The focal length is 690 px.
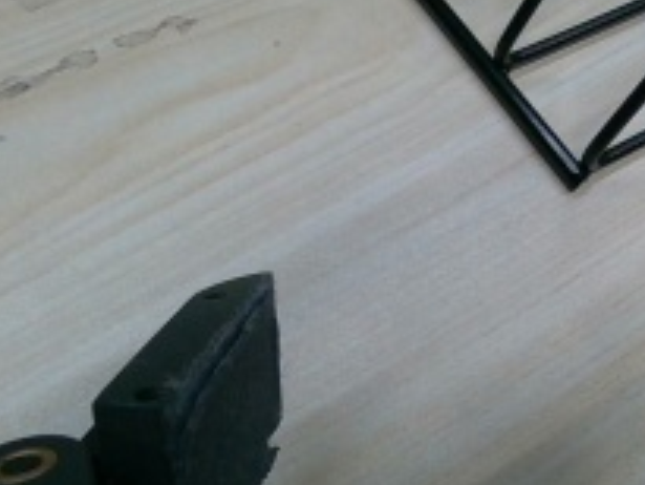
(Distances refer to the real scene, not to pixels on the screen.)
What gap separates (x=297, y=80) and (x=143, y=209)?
45mm

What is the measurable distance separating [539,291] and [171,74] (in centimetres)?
9.6

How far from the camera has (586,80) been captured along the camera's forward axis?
6.23 inches

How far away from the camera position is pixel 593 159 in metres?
0.140

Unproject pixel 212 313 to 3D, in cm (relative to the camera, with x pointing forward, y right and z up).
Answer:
(8.6, -1.3, -0.9)

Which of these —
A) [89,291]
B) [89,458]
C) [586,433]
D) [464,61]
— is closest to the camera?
[89,458]

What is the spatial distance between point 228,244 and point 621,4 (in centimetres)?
11.6

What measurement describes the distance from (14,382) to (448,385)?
8.0cm

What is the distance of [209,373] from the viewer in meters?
0.076

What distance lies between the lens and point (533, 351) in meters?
0.129

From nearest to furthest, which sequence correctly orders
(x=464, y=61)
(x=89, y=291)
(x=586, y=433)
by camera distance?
(x=586, y=433) → (x=89, y=291) → (x=464, y=61)

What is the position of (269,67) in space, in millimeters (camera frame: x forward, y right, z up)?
(165, -11, 40)

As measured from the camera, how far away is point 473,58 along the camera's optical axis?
0.160m

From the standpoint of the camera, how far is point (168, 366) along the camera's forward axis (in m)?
0.074

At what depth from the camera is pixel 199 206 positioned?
14.9 centimetres

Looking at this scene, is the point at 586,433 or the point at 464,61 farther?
the point at 464,61

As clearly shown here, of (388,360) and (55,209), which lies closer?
(388,360)

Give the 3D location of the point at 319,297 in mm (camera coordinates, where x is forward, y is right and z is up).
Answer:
(138, 0, -11)

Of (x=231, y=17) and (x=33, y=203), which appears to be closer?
(x=33, y=203)

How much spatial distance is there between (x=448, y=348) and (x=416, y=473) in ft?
0.081

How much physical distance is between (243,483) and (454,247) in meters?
0.073

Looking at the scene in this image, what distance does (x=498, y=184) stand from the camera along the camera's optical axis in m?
0.146

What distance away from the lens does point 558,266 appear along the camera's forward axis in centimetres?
13.6
